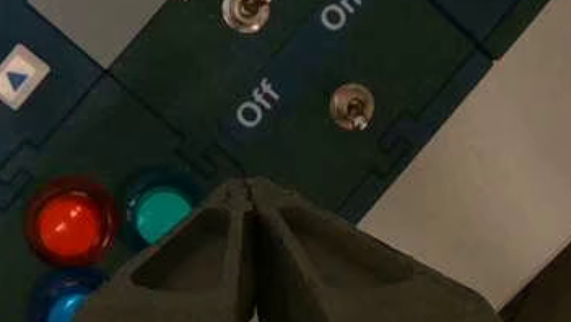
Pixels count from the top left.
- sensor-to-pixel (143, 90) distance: 24.7 cm
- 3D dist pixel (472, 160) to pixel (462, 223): 3.3 cm
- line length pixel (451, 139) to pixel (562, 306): 24.3 cm
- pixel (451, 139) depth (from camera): 37.0 cm
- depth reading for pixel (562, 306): 55.0 cm
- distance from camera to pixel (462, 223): 38.0 cm
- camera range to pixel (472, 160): 37.5 cm
